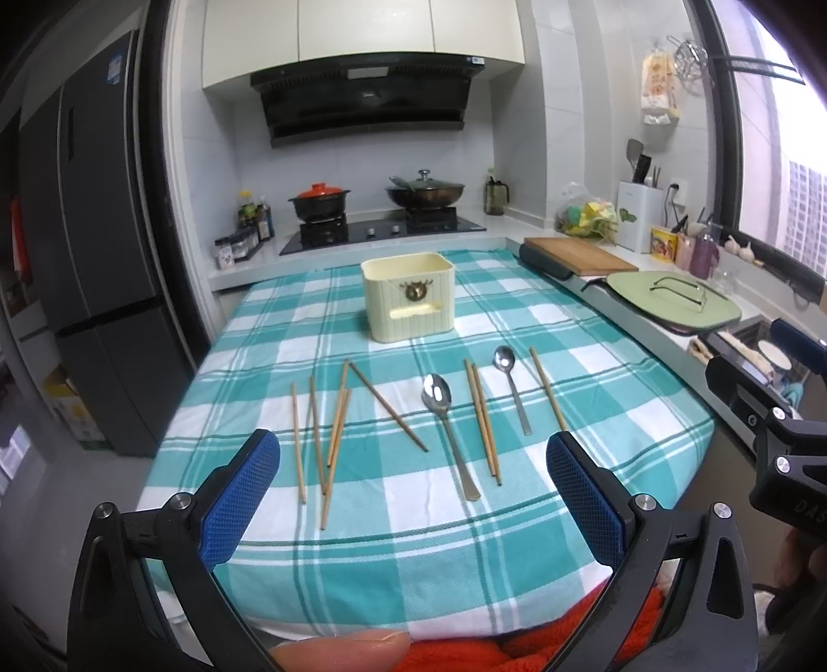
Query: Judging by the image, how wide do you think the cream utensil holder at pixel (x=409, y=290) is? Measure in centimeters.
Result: about 15.7 cm
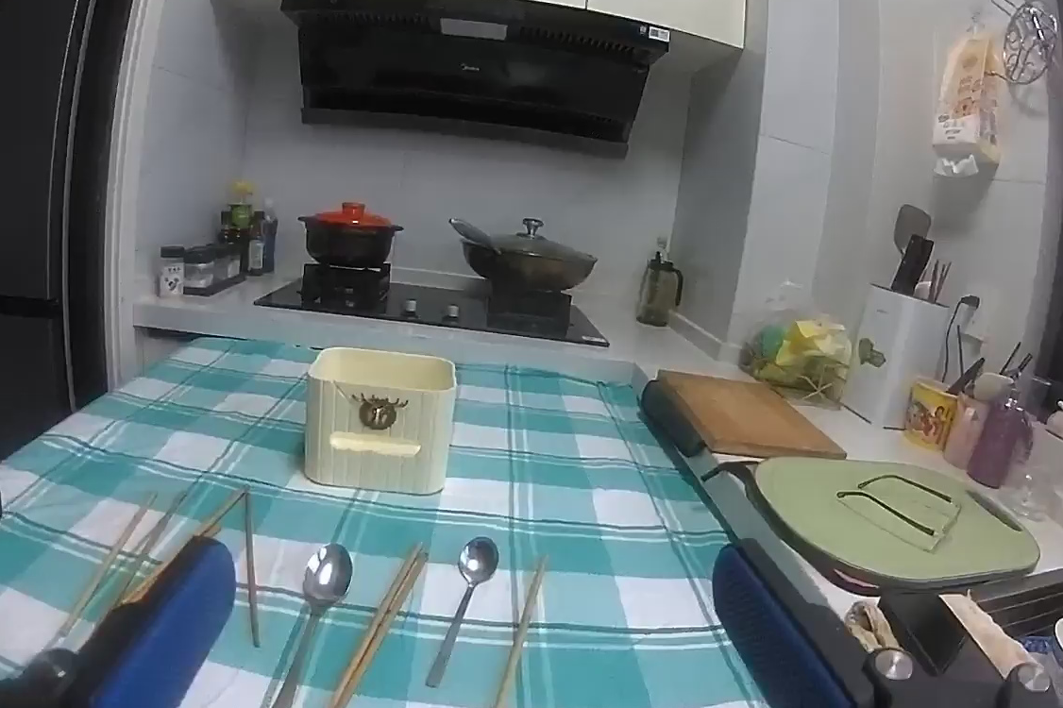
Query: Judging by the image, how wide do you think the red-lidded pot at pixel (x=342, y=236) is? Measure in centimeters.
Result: about 20.0 cm
